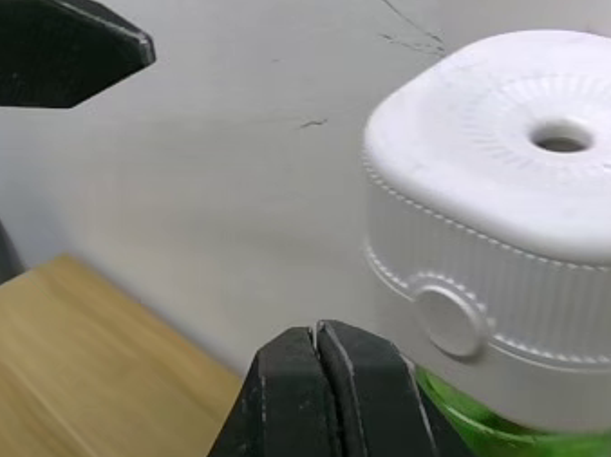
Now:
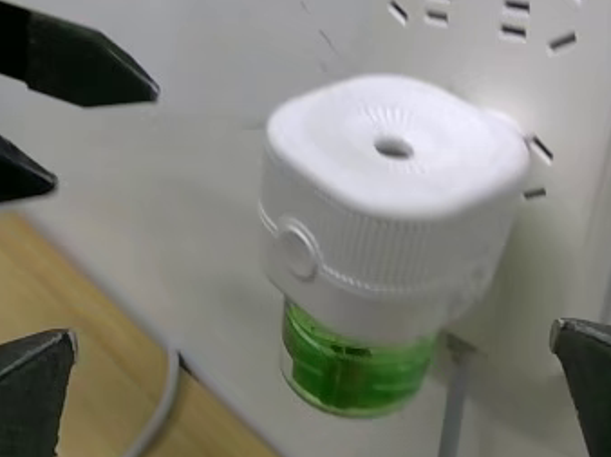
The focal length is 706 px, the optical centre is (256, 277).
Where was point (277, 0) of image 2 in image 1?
out of view
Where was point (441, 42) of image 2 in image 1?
out of view
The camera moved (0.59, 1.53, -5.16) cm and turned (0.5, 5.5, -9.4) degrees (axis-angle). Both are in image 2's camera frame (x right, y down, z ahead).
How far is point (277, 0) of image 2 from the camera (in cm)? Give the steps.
Same point in image 1: out of view, so can't triangulate
Depth ≈ 28.8 cm
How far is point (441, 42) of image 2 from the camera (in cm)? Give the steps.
Same point in image 1: out of view, so can't triangulate
Depth ≈ 19.5 cm
